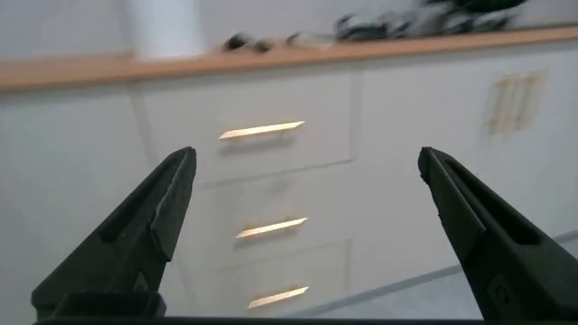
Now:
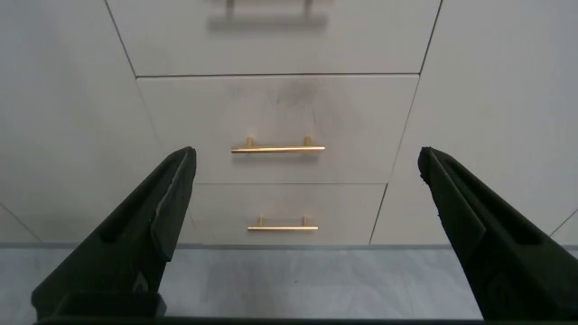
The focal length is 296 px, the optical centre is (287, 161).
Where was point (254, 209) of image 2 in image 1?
[253, 285]
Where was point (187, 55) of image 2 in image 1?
[211, 169]
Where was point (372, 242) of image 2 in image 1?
[349, 293]
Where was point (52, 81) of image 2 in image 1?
[102, 202]
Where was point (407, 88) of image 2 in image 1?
[352, 170]
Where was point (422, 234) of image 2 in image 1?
[384, 277]
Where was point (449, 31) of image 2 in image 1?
[368, 135]
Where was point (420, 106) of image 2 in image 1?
[362, 180]
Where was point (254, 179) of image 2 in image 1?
[254, 255]
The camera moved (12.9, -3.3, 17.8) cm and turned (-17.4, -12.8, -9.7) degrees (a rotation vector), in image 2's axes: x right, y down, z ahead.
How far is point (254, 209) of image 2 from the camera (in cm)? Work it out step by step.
Same point in image 1: (253, 285)
Lens distortion: small
With the camera's turn undone = (253, 285) rotated by (17.4, 12.8, 9.7) degrees = (308, 187)
Parallax in x = 308 − 254 = 54 px
Pixels from centre = 308 − 287 = 21 px
Depth = (focal length × move right − pixels from centre × move ahead) / parallax = (296 × 12.9 − 21 × 17.8) / 54 = (3818.4 − 373.8) / 54 = 3444.6 / 54 = 63.8 cm
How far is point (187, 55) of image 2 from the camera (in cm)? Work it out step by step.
Same point in image 1: (211, 169)
Lens distortion: small
With the camera's turn undone = (211, 169) rotated by (17.4, 12.8, 9.7) degrees = (285, 71)
Parallax in x = 285 − 187 = 98 px
Pixels from centre = 285 − 287 = -2 px
Depth = (focal length × move right − pixels from centre × move ahead) / parallax = (296 × 12.9 − (-2) × 17.8) / 98 = (3818.4 − (-35.6)) / 98 = 3854 / 98 = 39.3 cm
